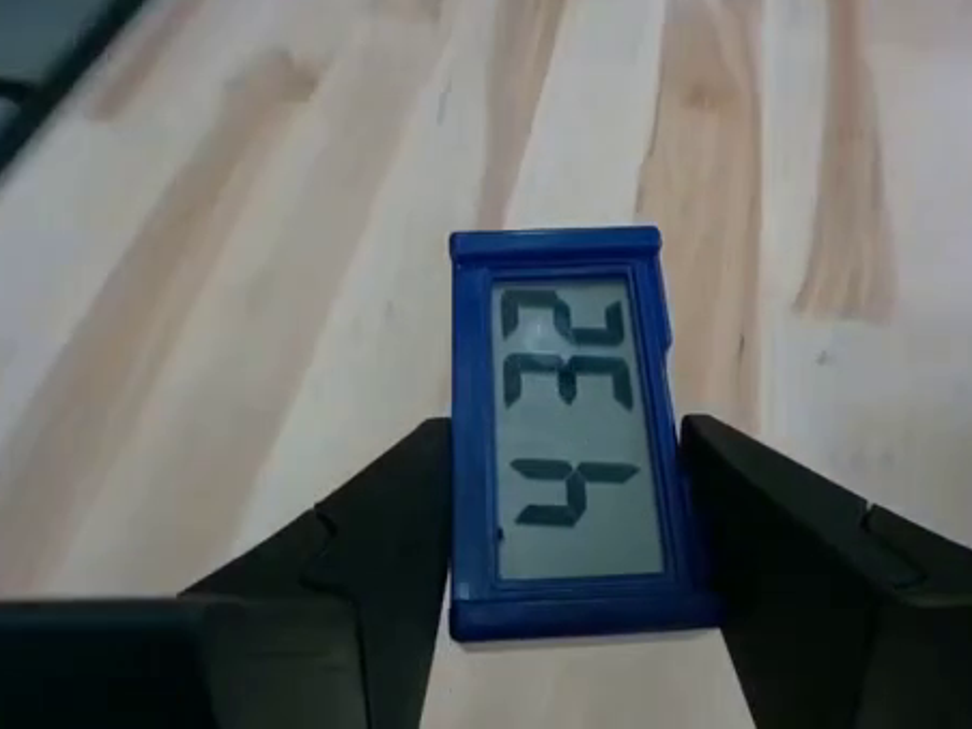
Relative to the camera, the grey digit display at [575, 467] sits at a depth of 4 inches.
